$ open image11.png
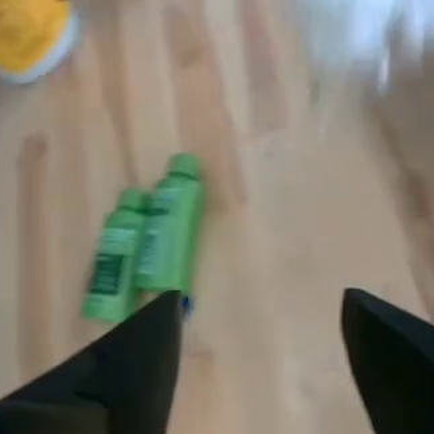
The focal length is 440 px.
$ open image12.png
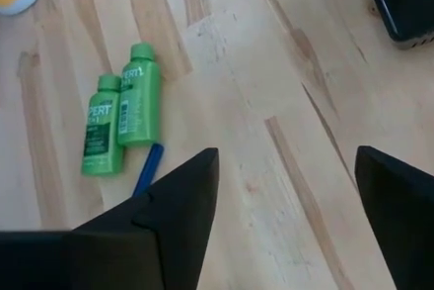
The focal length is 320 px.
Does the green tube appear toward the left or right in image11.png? Left.
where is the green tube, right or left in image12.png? Left.
